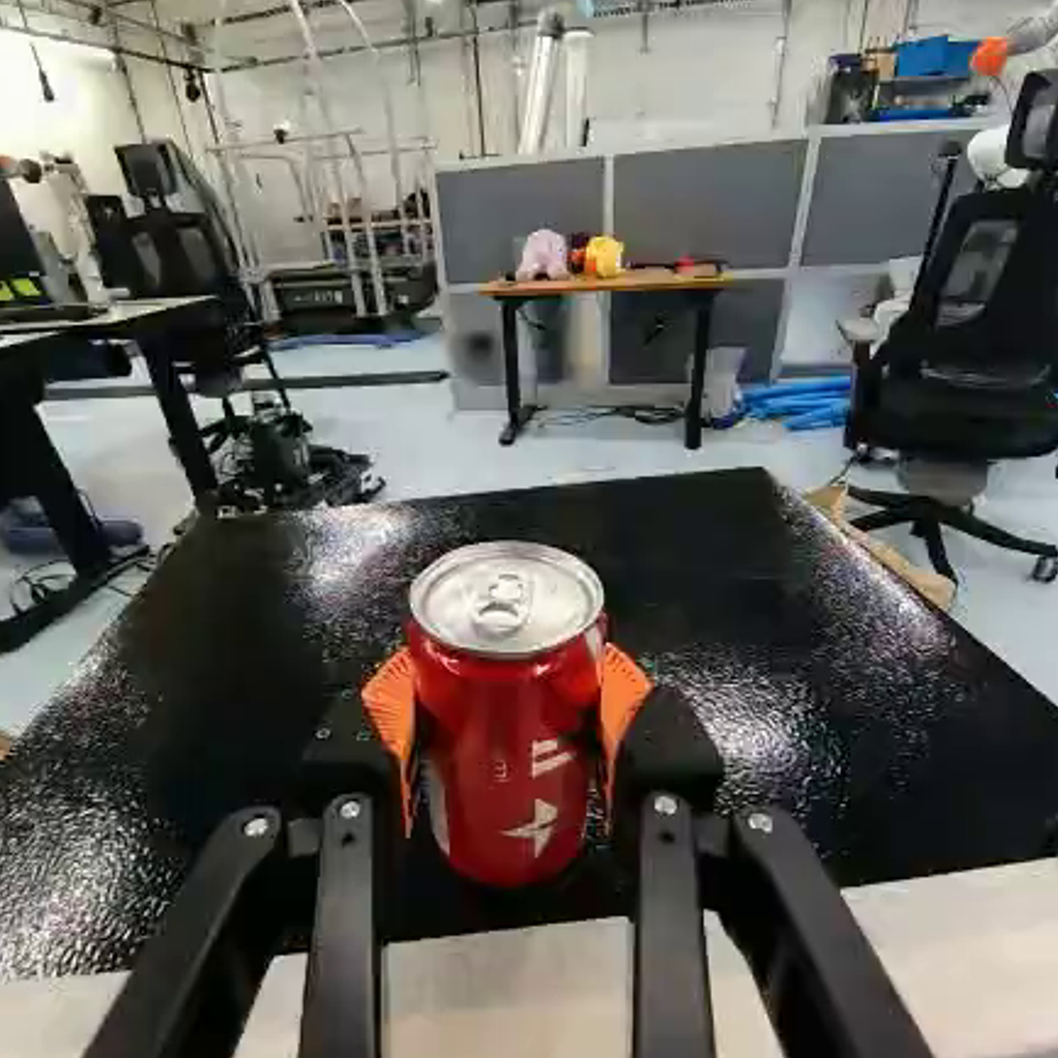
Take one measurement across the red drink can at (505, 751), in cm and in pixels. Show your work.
Physical size ≈ 11.6 cm
Edge pixels: (505, 543), (505, 885)
Size in pixels = 885 - 543 = 342 px
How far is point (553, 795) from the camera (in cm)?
18.3
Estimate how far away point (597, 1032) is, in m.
0.162
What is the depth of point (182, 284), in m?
2.272
